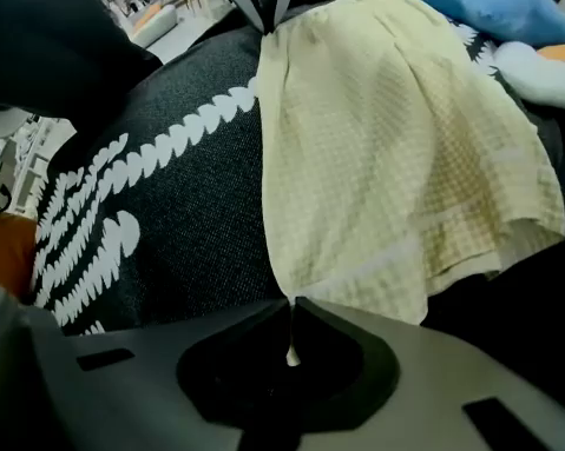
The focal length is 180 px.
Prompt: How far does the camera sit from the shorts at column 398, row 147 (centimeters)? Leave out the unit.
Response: 11.0

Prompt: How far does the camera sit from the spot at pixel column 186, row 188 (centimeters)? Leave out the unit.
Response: 13.8

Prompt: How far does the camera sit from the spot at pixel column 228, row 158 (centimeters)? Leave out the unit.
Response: 13.7

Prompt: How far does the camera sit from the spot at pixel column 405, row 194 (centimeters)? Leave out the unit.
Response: 10.6

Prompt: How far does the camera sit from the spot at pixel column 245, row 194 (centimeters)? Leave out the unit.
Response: 12.8

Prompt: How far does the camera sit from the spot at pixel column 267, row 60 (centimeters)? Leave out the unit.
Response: 14.2

